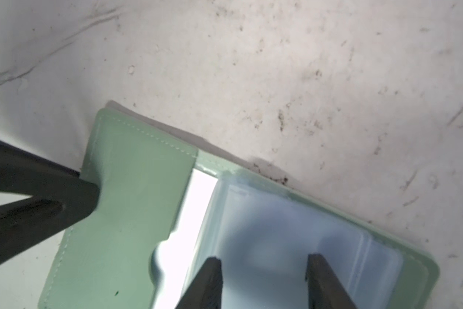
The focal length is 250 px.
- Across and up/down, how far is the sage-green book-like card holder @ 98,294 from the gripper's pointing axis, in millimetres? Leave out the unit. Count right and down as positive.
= [-88, 44]
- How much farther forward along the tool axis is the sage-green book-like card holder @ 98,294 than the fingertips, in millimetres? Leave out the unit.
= 18
